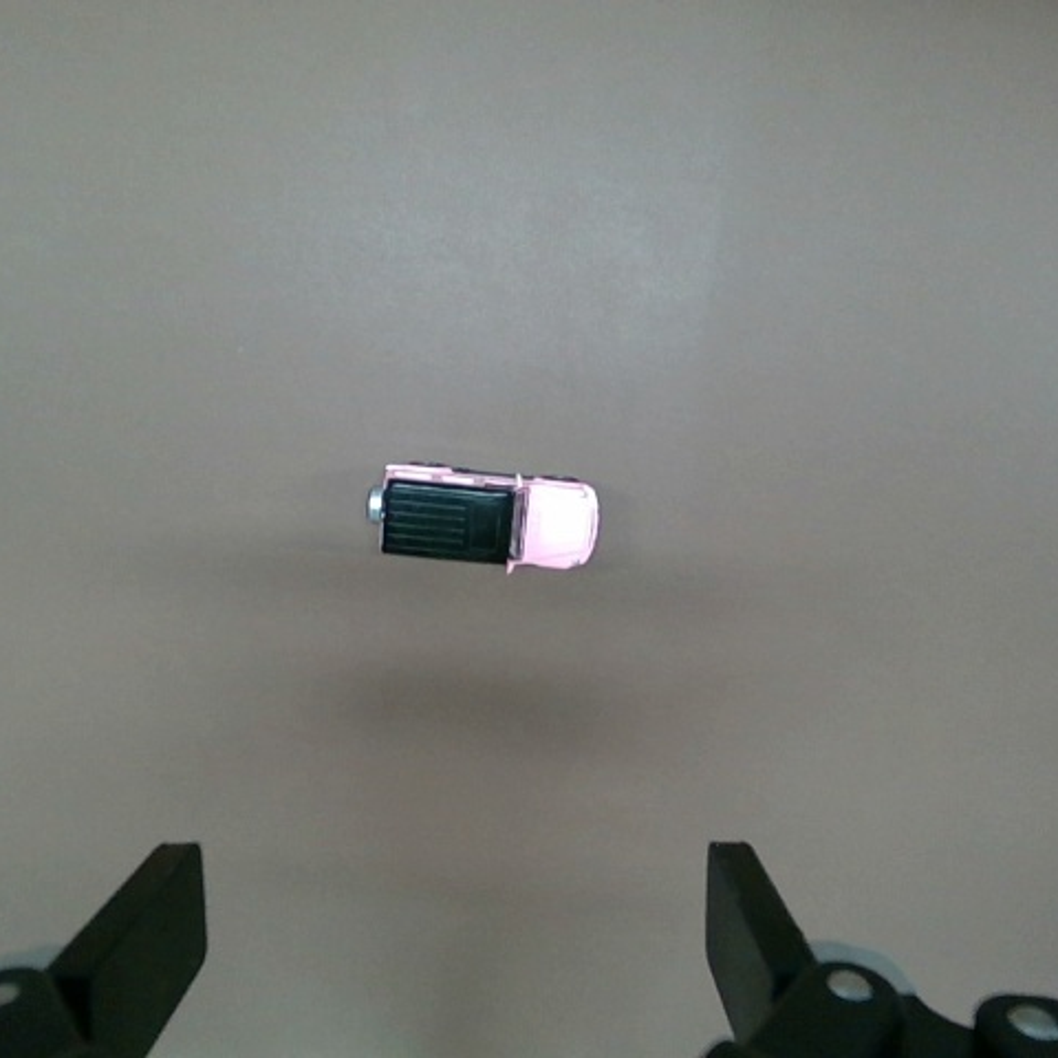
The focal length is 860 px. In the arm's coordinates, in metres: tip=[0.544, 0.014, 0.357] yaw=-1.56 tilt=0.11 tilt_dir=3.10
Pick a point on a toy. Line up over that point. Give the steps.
Toy: pixel (481, 516)
Going straight down, the gripper lands at: (496, 534)
Gap right in the picture ≈ -0.008 m
Gap up in the picture ≈ 0.010 m
Picture right, in the arm's axes = (cos(yaw), sin(yaw)) = (cos(-1.56), sin(-1.56)) = (0.011, -1.000)
Picture up, in the arm's axes = (-sin(yaw), cos(yaw)) = (1.000, 0.011)
Move = gap right · picture right + gap up · picture up = -0.008 · (0.011, -1.000) + 0.010 · (1.000, 0.011) = (0.010, 0.008) m
Target = tip + move = (0.544, 0.014) + (0.010, 0.008) = (0.554, 0.022) m
Length of the move = √(0.010² + 0.008²) = 0.013 m
Lined up already (within 0.02 m)? 0.013 < 0.02, so yes
